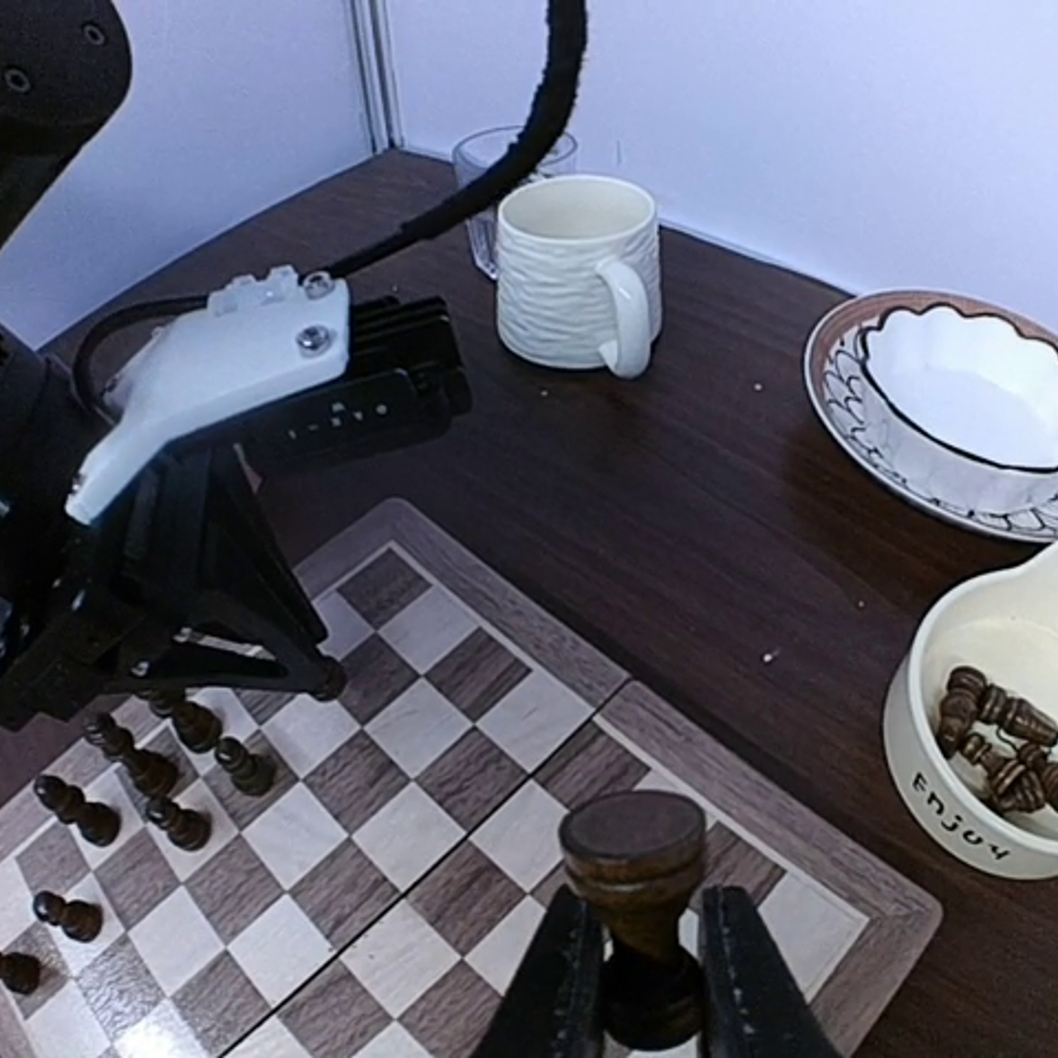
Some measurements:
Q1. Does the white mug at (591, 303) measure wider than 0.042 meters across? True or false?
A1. true

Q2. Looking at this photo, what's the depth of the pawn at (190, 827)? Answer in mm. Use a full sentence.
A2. The z-distance from the camera to the pawn at (190, 827) is 214 millimeters.

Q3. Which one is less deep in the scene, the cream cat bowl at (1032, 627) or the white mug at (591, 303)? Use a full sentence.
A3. Depth-wise, of the cream cat bowl at (1032, 627) and the white mug at (591, 303), the nearer is the cream cat bowl.

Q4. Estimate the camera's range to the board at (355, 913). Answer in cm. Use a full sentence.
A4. The range from the camera to the board at (355, 913) is 21.0 centimeters.

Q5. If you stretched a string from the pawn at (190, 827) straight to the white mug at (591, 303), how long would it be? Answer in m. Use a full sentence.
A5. A string stretched from the pawn at (190, 827) to the white mug at (591, 303) would measure 0.318 meters.

